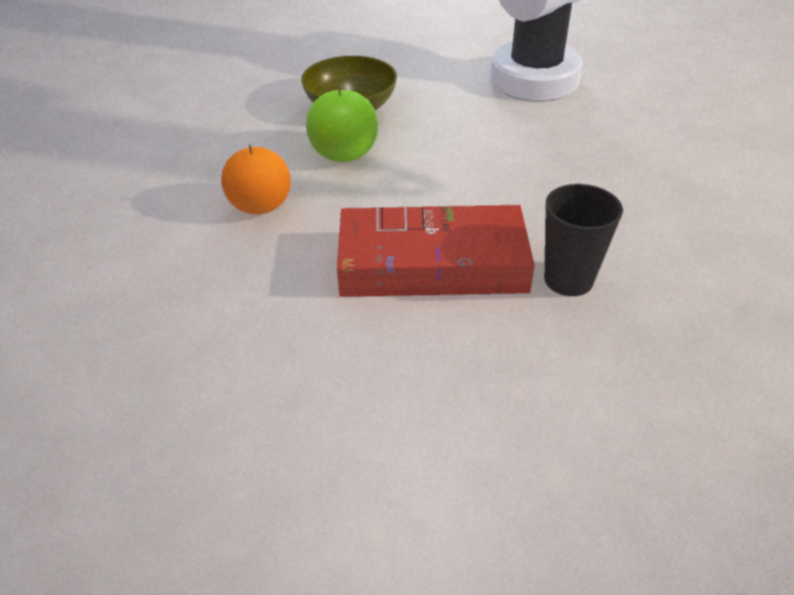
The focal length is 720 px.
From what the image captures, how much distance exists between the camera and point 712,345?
622mm

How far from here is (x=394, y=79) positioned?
35.20 inches

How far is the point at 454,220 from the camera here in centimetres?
69.4

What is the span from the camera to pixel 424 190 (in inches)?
31.23

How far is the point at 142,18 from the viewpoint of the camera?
3.745ft

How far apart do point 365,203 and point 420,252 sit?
142mm

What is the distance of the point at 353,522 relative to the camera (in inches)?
19.93

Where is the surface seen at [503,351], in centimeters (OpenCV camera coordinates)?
(9.2, 4.7, 62.0)

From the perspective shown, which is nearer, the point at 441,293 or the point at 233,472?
the point at 233,472

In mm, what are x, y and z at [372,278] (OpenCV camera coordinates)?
(-22, -18, 655)

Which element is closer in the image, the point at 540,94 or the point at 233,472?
the point at 233,472

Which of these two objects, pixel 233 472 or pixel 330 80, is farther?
pixel 330 80

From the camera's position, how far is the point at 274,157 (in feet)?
2.416

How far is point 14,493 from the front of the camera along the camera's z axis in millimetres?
526

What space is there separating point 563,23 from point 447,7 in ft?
1.054

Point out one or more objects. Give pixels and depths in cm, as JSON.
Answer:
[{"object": "cup", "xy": [578, 244], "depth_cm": 61.6}, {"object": "box", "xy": [434, 251], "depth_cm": 66.2}]

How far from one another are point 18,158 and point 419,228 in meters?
0.509

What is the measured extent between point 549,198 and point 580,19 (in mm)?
614
